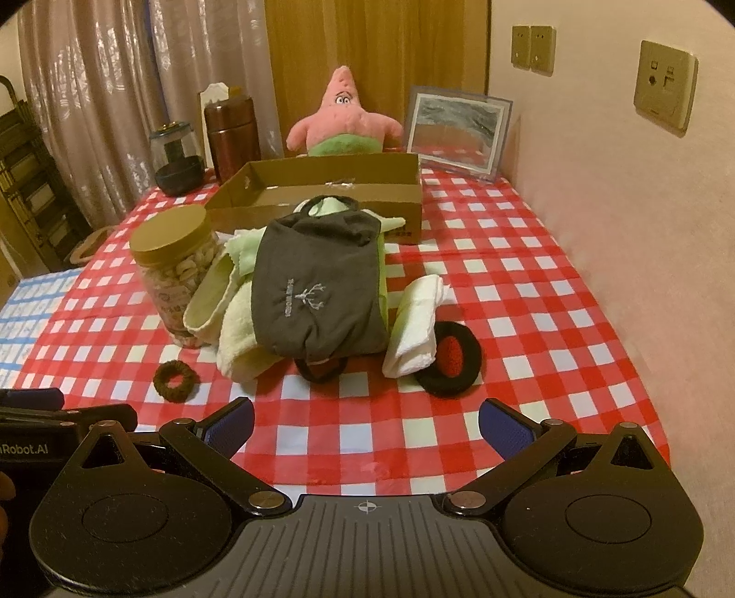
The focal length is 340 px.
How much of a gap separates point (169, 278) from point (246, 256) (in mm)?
83

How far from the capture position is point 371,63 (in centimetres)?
62.4

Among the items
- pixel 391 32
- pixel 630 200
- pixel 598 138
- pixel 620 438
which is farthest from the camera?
pixel 391 32

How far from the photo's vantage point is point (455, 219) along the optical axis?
0.523m

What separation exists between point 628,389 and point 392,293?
0.295 metres

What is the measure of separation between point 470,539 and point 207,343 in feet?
1.254

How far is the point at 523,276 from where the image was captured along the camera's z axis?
41.8cm

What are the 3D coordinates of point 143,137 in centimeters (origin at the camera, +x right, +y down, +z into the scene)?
(-120.4, -97.4, 136.8)

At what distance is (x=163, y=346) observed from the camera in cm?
36.8

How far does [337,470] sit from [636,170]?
0.434 meters

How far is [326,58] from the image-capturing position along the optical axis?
2.005 feet

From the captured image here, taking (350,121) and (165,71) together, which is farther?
(165,71)

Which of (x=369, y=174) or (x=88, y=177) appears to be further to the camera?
(x=88, y=177)

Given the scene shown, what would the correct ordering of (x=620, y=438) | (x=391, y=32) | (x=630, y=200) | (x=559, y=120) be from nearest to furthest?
(x=620, y=438), (x=630, y=200), (x=559, y=120), (x=391, y=32)

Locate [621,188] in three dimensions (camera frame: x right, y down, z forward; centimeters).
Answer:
(30.1, -15.4, 30.3)

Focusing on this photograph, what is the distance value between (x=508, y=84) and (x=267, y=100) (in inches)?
48.75

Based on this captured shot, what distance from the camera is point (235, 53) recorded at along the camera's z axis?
3.861 feet

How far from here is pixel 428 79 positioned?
0.651 m

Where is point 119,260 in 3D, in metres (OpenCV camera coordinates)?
(-0.460, -0.109, 0.513)

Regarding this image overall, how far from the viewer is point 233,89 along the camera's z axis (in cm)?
96.9

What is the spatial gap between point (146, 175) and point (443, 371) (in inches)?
79.74

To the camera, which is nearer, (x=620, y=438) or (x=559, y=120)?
(x=620, y=438)

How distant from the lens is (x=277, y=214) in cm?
45.6
